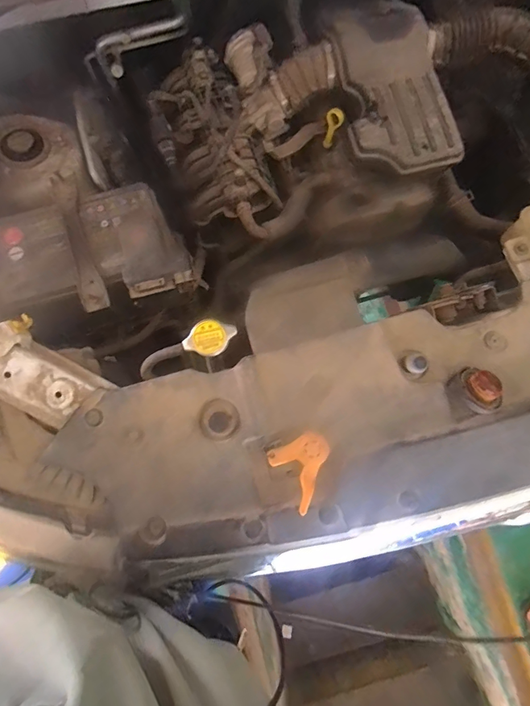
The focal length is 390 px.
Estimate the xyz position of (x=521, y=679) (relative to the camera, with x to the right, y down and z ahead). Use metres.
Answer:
(0.926, 1.178, 1.401)

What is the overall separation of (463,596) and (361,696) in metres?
0.576

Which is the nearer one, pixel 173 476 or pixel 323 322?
pixel 173 476

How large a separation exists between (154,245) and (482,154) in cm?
73.6

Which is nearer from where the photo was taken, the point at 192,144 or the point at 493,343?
the point at 493,343

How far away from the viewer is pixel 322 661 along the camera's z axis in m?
1.799

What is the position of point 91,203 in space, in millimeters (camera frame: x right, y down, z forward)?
(-242, -209, 541)

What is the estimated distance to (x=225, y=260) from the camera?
30.53 inches

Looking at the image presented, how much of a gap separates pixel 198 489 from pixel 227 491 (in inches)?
1.25

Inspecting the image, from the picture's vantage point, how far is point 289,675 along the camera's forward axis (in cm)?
169.8

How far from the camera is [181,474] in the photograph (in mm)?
421

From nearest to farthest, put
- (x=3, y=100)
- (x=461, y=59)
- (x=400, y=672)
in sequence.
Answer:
(x=461, y=59) → (x=3, y=100) → (x=400, y=672)

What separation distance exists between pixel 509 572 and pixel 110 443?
146.5cm

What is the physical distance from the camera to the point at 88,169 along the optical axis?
2.200ft

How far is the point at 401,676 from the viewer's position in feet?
5.241

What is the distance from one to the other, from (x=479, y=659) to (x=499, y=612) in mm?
271

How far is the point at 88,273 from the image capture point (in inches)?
20.59

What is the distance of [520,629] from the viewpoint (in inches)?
48.58

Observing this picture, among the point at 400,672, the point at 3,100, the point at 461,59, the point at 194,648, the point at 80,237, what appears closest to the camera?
the point at 194,648

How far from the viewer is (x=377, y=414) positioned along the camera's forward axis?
0.429 m

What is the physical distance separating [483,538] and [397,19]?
5.208 feet

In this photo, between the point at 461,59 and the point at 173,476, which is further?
the point at 461,59

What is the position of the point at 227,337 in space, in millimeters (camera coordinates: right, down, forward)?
(-42, -18, 442)
